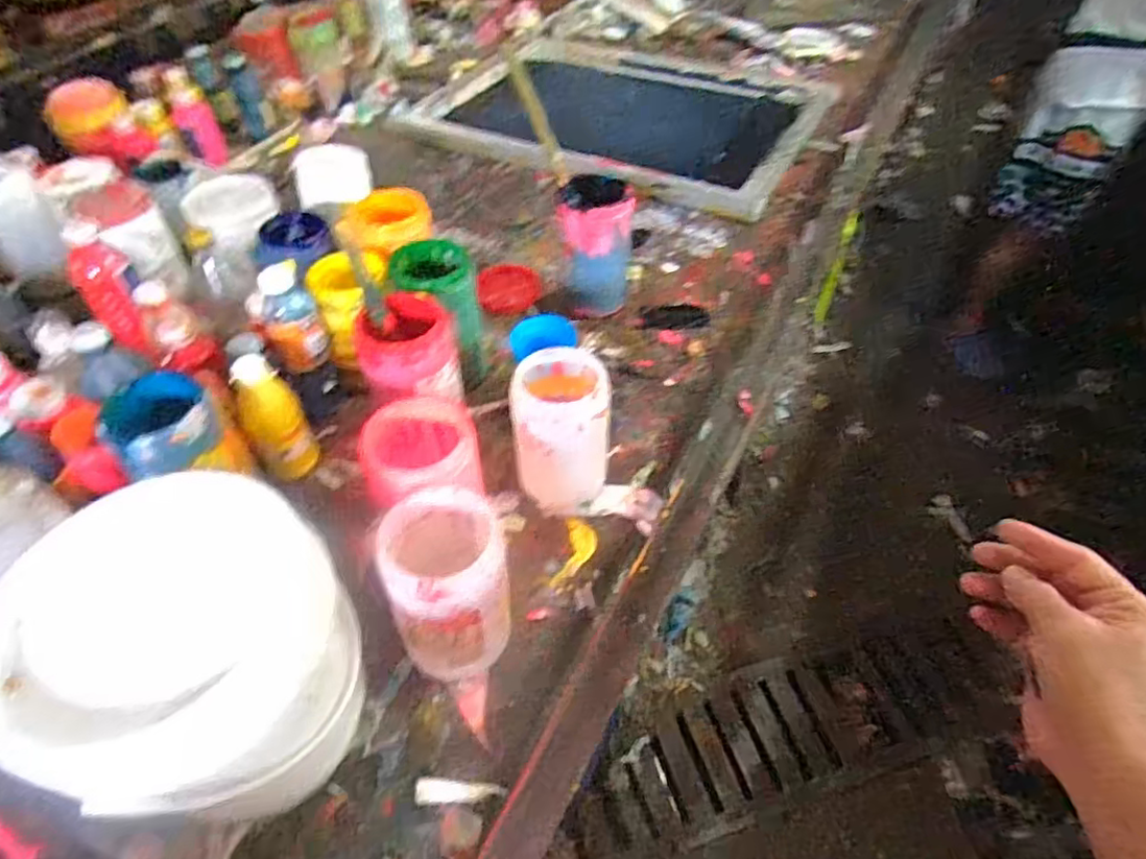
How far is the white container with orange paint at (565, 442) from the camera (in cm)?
66.2
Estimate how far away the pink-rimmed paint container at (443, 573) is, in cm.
55.1
